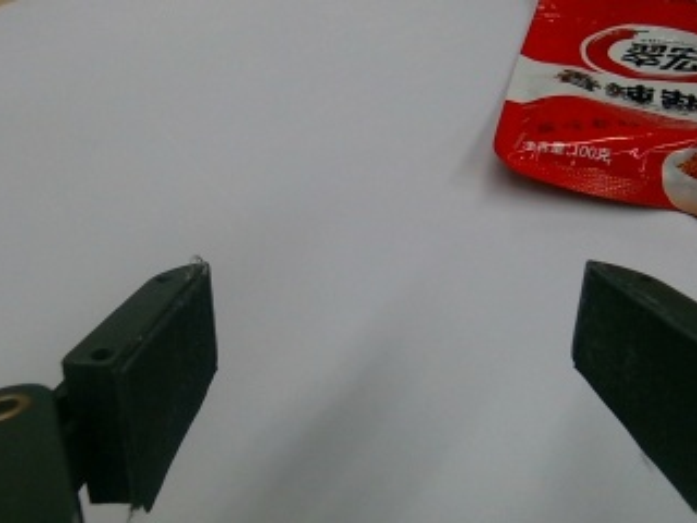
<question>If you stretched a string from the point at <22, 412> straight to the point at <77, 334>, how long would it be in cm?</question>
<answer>Approx. 12.8 centimetres</answer>
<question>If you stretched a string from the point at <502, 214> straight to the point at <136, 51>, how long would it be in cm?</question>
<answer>Approx. 24.4 centimetres</answer>
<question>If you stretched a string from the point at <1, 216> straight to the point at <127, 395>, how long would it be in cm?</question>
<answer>Approx. 19.6 centimetres</answer>
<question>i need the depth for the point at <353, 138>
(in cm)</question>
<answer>Approx. 24.4 centimetres</answer>
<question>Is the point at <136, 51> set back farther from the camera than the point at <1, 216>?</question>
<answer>Yes</answer>
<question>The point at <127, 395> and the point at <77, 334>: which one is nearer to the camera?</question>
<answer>The point at <127, 395></answer>
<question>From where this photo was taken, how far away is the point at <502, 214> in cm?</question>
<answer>Approx. 21.2 centimetres</answer>
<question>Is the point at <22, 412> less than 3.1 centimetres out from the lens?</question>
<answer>No</answer>
